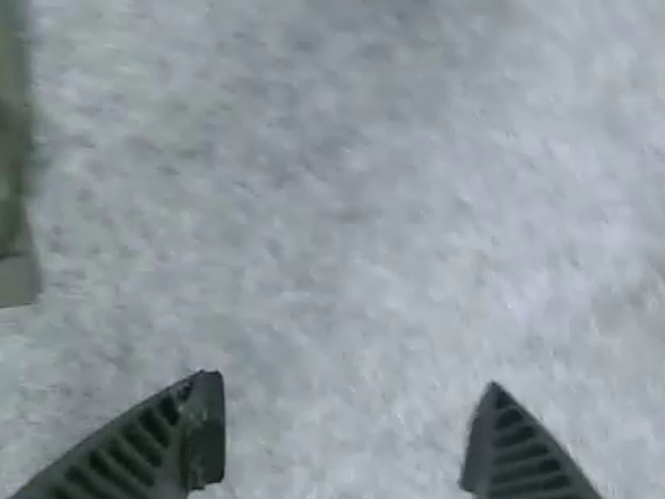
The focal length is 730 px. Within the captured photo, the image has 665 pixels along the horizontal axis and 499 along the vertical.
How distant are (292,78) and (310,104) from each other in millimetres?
11

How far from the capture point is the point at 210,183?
258 millimetres

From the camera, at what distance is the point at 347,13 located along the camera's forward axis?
0.264 m

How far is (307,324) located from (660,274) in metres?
0.141

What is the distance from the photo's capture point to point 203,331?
0.857ft

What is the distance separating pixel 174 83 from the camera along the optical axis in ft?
0.831

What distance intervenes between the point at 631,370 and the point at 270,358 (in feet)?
0.473

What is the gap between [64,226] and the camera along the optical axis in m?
0.249

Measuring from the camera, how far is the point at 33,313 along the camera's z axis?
0.815ft

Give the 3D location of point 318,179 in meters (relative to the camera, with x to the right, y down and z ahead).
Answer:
(-0.005, -0.026, 0.267)

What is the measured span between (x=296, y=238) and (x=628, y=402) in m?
0.149

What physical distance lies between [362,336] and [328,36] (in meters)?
0.109

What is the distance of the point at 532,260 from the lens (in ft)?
0.941

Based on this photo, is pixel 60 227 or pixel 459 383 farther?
pixel 459 383

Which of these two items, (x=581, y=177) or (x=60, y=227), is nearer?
(x=60, y=227)

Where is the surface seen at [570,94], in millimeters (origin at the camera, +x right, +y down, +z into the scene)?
(88, -58, 284)

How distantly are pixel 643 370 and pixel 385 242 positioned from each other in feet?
0.386

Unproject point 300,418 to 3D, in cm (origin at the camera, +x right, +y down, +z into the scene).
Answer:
(-1.2, 6.3, 27.1)

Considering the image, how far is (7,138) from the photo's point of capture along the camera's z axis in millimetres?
243

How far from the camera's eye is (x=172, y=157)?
0.255 meters
